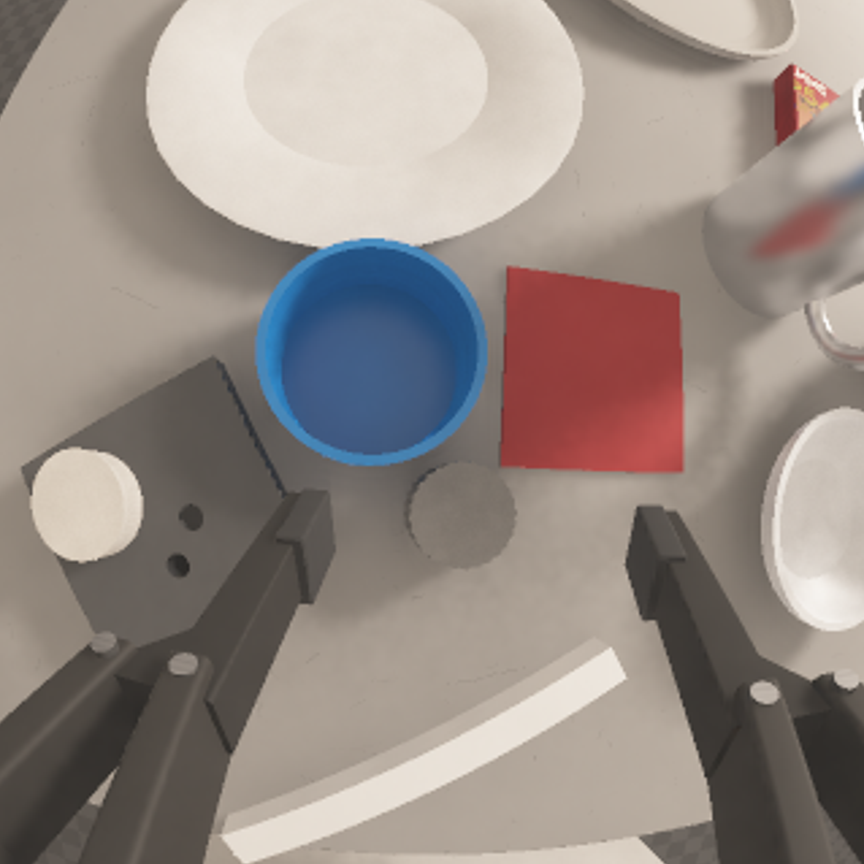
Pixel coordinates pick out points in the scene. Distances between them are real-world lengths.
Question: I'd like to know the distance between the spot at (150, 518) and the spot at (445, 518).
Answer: 9.8 centimetres

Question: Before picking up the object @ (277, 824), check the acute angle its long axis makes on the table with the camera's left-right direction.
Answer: 27°

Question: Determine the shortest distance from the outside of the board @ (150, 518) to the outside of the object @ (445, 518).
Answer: 3.1 centimetres

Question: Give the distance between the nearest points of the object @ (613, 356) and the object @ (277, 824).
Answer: 6.5 centimetres

